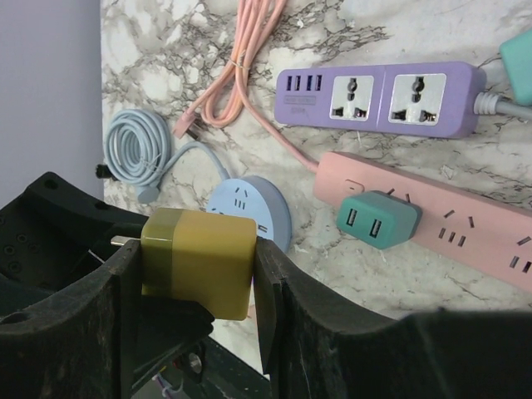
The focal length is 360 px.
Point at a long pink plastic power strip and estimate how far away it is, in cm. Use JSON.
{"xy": [498, 237], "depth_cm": 22.3}
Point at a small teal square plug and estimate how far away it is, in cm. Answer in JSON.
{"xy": [377, 218], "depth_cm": 23.3}
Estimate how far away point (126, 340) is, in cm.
10.5
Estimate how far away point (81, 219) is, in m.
0.20
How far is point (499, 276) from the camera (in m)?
0.23
